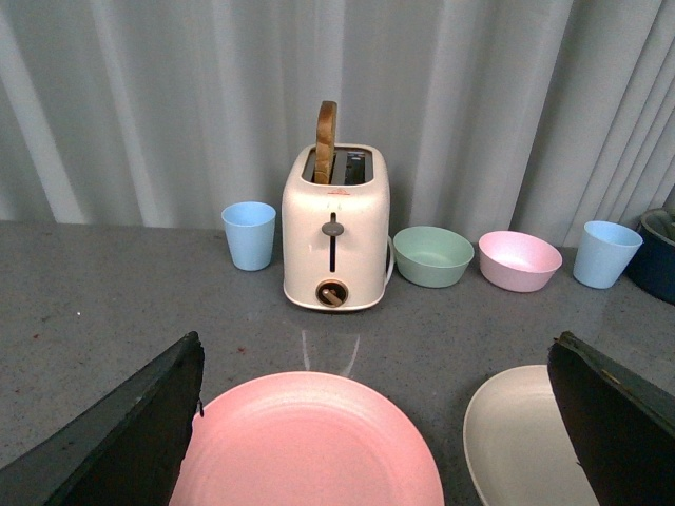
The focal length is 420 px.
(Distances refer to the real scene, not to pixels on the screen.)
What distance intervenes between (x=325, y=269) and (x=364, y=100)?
0.303 metres

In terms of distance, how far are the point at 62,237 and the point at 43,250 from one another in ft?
0.142

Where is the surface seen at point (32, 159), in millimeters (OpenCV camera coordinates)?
(-517, -169, 706)

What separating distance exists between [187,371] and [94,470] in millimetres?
29

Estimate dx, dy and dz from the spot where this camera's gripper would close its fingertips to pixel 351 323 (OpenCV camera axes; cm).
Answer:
(1.0, 6.1, 44.5)

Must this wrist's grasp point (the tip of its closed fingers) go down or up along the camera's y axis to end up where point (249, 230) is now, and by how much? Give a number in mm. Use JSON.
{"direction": "up", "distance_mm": 62}

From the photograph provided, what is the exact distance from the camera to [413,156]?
67.1 centimetres

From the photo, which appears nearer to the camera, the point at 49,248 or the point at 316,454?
the point at 316,454

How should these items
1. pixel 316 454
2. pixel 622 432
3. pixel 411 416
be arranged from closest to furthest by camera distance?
1. pixel 622 432
2. pixel 316 454
3. pixel 411 416

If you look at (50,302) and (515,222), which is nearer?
(50,302)

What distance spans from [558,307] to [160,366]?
618mm

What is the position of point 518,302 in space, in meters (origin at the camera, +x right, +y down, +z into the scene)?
(0.258, 0.061, 0.598)

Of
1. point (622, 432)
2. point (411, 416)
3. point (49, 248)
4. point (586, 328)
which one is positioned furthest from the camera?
point (49, 248)

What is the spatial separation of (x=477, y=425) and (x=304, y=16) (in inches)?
21.79

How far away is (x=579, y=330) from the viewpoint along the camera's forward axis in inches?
21.69

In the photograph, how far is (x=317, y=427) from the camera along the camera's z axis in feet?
1.351

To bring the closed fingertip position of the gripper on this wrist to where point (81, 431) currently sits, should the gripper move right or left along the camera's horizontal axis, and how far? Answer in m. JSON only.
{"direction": "left", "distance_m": 0.049}

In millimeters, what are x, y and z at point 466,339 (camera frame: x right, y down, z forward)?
(162, 101, 526)

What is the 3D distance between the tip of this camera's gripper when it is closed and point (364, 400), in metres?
0.341

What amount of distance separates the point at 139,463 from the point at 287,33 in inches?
25.06

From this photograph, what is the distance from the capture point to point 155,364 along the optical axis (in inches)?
3.33

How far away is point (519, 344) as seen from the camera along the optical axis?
52.2 centimetres

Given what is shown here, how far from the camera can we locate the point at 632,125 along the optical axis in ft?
2.001

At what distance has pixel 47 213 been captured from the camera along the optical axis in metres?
0.767

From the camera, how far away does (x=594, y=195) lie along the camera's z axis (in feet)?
2.230

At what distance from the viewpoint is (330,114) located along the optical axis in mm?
513

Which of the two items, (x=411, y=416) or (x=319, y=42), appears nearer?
(x=411, y=416)
